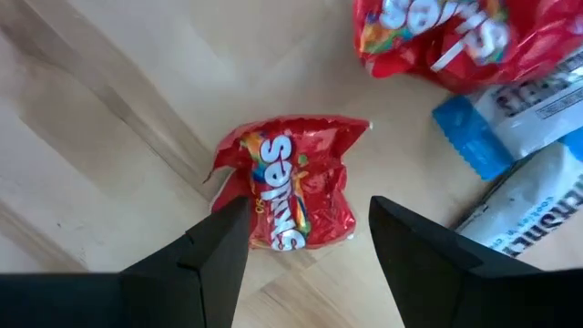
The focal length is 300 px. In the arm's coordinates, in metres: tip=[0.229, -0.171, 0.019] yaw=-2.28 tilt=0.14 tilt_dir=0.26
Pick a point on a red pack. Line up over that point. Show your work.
Red pack: pixel (284, 150)
Where the gripper would land: (319, 197)
Offset right in the picture ≈ -0.012 m
Offset up in the picture ≈ 0.022 m
Picture right, in the arm's axes = (cos(yaw), sin(yaw)) = (cos(-2.28), sin(-2.28)) = (-0.651, -0.759)
Picture up, in the arm's axes = (-sin(yaw), cos(yaw)) = (0.759, -0.651)
Move = offset right × picture right + offset up × picture up = -0.012 × (-0.651, -0.759) + 0.022 × (0.759, -0.651) = (0.025, -0.005) m
Goal = tip + move = (0.229, -0.171) + (0.025, -0.005) = (0.254, -0.176) m
Distance to move = √(0.025² + (-0.005)²) = 0.025 m
Already lined up (within 0.02 m)? 0.025 ≥ 0.02, so no
